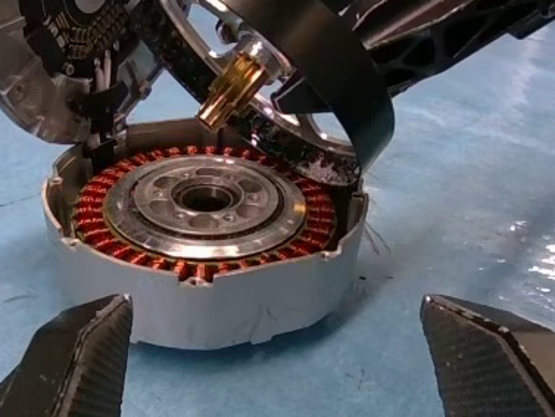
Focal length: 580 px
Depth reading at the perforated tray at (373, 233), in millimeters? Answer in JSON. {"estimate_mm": null}
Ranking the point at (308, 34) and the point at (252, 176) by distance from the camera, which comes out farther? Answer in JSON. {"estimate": "point at (252, 176)"}
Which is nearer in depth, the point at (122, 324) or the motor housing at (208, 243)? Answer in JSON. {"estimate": "point at (122, 324)"}
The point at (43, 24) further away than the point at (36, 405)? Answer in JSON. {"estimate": true}
